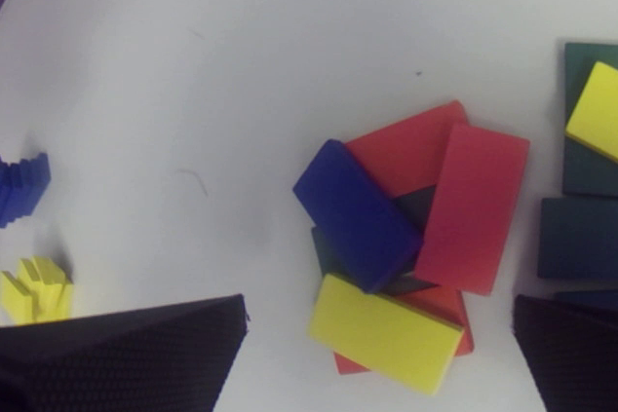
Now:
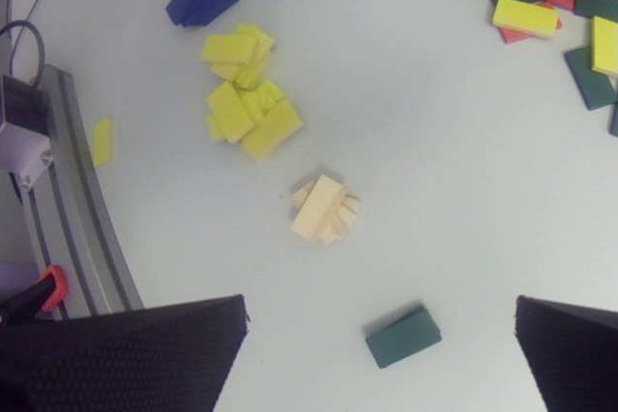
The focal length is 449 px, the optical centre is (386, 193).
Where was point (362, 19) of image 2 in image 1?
[143, 263]
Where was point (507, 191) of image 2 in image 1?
out of view
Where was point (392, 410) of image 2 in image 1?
out of view
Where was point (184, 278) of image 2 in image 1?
out of view
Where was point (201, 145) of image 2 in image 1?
hidden
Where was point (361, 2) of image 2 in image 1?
[141, 226]
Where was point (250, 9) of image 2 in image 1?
[55, 202]
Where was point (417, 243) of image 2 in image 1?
out of view
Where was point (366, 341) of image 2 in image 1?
out of view
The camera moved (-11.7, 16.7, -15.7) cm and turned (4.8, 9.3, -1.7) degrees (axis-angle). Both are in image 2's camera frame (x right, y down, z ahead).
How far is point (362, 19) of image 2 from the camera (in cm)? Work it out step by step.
Match in image 1: (143, 263)
Lens distortion: too large to triangulate
Depth by eye ≈ 30.8 cm
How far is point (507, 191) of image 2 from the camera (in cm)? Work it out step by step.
Match in image 1: out of view, so can't triangulate
Depth by eye ≈ 26.7 cm
